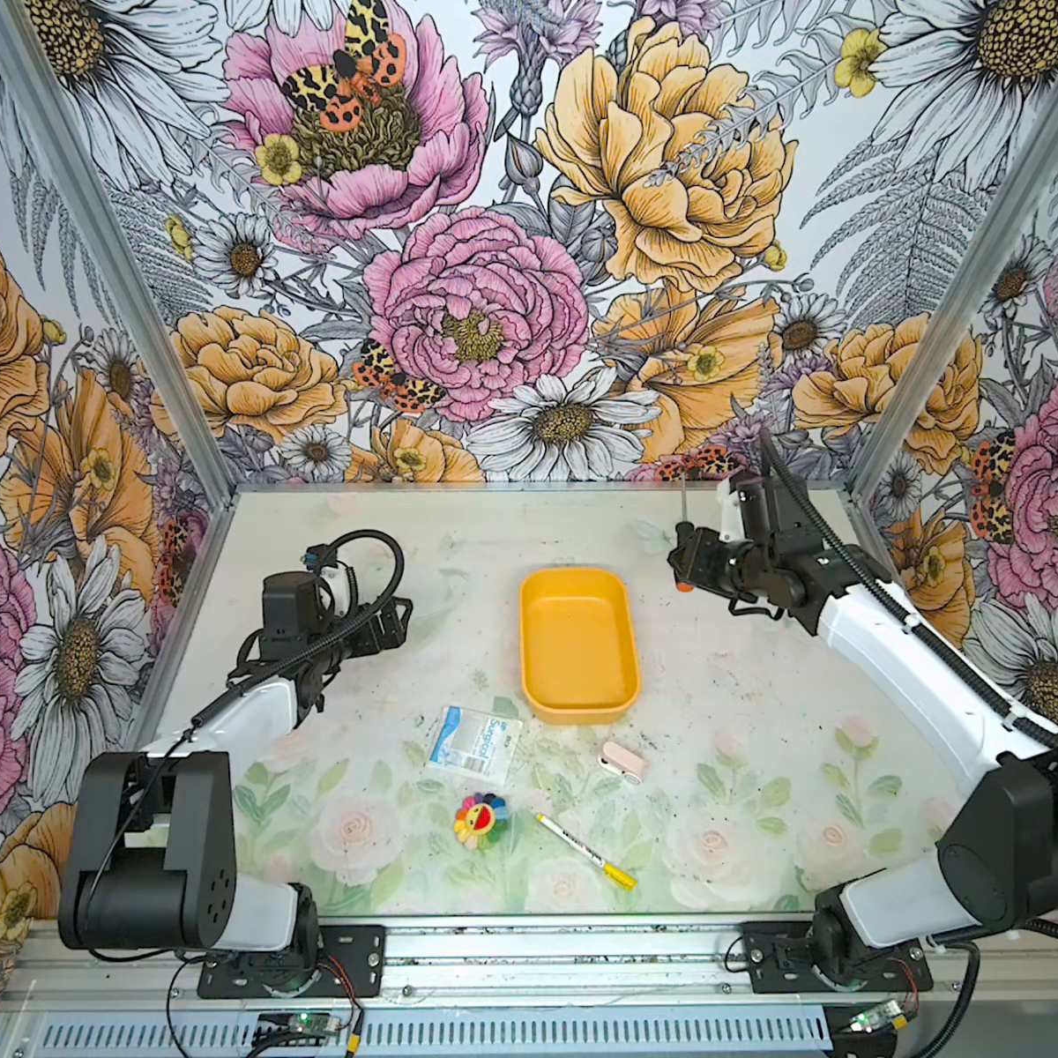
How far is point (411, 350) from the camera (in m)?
1.065
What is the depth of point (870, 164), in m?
0.863
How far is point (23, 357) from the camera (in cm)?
77.0
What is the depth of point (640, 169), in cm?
86.6
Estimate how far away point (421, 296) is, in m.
0.992
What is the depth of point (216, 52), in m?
0.768
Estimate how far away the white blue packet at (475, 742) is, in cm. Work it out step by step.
Opposite edges: (437, 731), (513, 754)
Real span ~ 10.9 cm
Span in pixels = sqrt((513 - 437)**2 + (754 - 731)**2) = 79 px
Focal length ~ 670 px
Distance from the camera = focal length * real span / span in pixels = 670 * 10.9 / 79 = 92.4 cm
